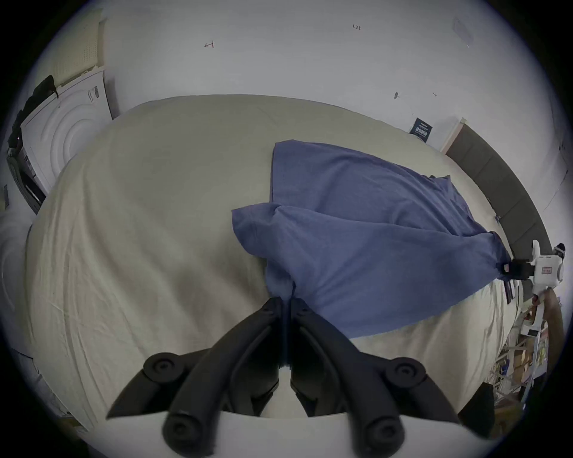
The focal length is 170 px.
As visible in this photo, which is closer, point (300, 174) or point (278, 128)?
point (300, 174)

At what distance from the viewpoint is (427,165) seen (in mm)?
460

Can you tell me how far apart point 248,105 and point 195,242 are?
55.1cm

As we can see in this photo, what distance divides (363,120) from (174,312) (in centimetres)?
85.9

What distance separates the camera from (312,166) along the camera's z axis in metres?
0.248

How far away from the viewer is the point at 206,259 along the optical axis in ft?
0.532

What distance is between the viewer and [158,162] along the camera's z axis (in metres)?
0.240

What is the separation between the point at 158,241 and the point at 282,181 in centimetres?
18.3

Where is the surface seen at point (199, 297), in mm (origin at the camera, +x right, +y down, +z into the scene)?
(-84, 65, 141)

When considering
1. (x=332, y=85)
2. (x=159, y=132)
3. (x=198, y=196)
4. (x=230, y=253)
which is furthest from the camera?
(x=332, y=85)

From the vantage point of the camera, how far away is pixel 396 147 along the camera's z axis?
0.471m

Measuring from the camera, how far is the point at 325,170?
244mm

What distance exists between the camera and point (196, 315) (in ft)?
0.427

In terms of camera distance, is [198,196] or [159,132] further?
[159,132]

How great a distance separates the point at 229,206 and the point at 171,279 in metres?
0.112

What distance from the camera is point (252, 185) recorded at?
0.233 m

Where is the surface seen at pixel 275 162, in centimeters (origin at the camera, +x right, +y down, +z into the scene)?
(-1.9, -10.9, 26.1)

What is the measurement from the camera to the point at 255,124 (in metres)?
0.366

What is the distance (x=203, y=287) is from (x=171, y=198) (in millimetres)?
138

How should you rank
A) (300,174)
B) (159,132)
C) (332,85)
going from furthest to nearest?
1. (332,85)
2. (159,132)
3. (300,174)

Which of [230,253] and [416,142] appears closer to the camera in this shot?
[230,253]

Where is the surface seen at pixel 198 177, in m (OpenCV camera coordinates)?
(-0.135, -0.080, 0.228)

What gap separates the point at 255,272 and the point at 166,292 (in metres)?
0.095
